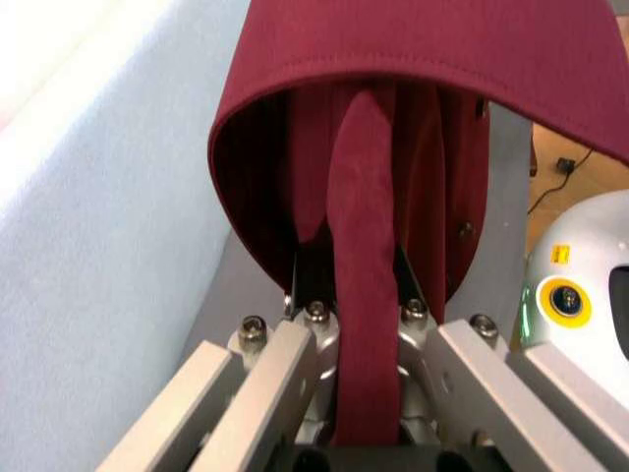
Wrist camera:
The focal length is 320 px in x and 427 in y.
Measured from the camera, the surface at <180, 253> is 64cm away.
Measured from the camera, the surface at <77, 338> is 48cm away.
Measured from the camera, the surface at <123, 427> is 55cm away.
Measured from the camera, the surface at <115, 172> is 53cm away.
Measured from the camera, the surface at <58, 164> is 46cm away.
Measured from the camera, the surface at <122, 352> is 55cm away.
